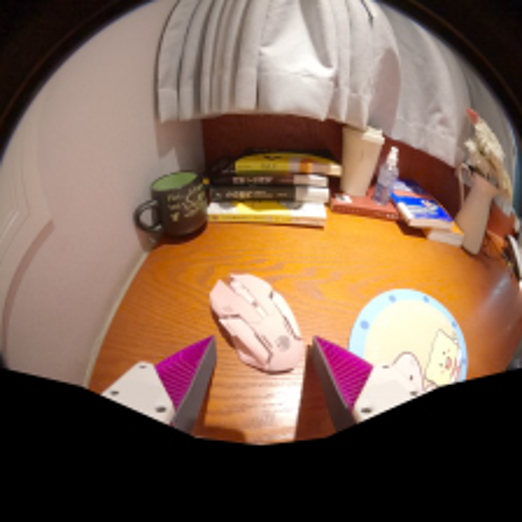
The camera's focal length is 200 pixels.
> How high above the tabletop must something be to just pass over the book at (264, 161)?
It reaches 9.6 cm.
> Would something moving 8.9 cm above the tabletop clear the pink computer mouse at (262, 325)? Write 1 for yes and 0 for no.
1
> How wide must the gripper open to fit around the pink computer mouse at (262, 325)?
6.1 cm or so.
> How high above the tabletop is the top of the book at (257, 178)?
It reaches 7.5 cm.
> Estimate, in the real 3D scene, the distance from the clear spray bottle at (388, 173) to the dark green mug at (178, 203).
About 39.6 cm apart.
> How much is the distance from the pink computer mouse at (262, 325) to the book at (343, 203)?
About 30.9 cm, straight-line.
